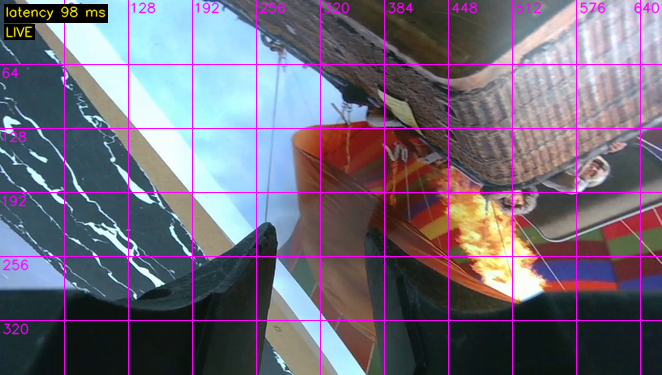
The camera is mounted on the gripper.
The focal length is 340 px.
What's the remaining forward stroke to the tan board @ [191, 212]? ~0.024 m
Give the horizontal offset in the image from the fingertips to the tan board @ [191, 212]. 0.069 m left
